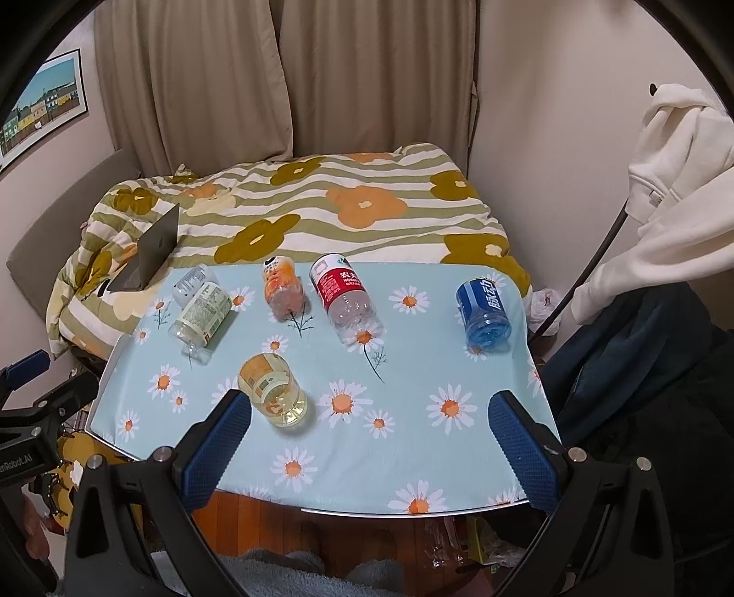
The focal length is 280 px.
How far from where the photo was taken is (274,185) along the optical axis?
1145 millimetres

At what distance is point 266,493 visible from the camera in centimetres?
25.8

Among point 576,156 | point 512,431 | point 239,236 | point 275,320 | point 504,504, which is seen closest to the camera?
point 512,431

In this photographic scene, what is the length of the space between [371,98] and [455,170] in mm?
636

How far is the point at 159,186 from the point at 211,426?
1.730 meters

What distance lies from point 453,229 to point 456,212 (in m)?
0.198

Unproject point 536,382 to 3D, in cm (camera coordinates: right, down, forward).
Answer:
(20.2, 8.3, 28.5)

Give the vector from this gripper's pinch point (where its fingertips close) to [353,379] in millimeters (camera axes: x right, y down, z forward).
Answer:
(-18, 49, 229)

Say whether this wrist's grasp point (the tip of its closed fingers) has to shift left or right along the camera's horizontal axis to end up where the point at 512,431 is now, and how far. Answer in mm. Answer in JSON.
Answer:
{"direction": "right", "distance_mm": 52}

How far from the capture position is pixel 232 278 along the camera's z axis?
1.602ft

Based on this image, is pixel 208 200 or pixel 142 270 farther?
pixel 208 200

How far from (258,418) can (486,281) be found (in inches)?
14.37

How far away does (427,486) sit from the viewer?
0.265m

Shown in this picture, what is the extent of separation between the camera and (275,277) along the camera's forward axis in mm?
398

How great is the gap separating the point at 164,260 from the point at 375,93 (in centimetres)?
129.8

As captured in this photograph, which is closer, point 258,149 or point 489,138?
point 489,138

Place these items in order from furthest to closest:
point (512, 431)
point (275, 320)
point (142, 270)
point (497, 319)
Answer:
point (142, 270), point (275, 320), point (497, 319), point (512, 431)

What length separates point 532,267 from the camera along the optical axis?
0.891 meters

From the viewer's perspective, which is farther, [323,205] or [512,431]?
[323,205]

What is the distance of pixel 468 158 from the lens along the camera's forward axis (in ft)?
4.409

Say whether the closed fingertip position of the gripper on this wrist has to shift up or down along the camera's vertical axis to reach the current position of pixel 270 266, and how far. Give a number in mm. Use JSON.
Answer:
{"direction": "up", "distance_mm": 109}

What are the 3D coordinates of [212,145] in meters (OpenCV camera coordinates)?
(-0.925, -0.997, 1.272)

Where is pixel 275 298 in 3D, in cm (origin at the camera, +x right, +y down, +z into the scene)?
(-13.3, -2.0, 39.0)

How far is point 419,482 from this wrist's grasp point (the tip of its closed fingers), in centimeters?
21.4

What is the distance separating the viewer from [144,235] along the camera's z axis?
65.6cm

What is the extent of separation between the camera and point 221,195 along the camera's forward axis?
1.078 m

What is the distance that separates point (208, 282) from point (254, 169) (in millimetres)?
1141
